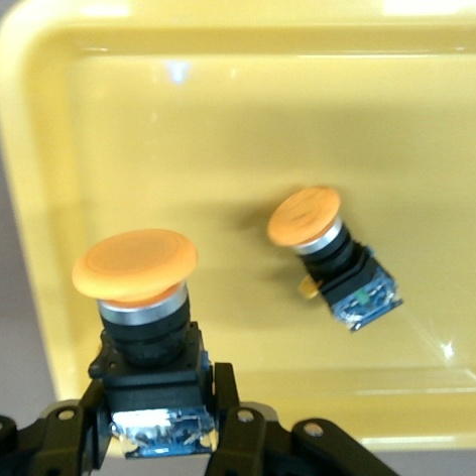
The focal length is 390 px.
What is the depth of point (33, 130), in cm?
17.2
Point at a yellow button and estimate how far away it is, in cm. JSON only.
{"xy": [135, 267], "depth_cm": 12.3}
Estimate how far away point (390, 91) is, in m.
0.191
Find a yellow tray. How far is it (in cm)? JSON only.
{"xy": [180, 115], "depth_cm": 19.5}
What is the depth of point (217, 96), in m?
0.191
